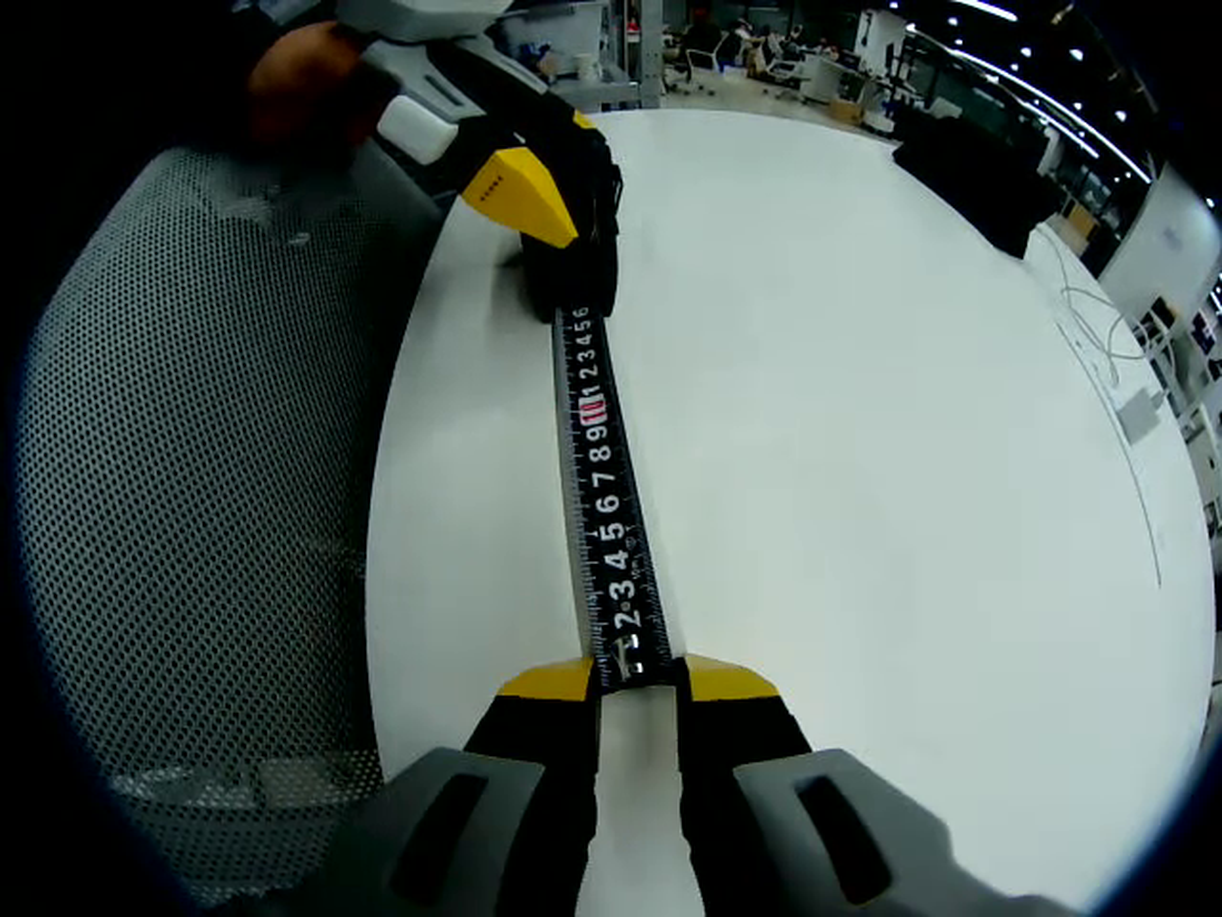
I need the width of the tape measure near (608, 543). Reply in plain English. The width of the tape measure near (608, 543) is 2.5 cm.
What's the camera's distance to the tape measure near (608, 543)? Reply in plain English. The tape measure near (608, 543) sits 13.5 cm from the camera.
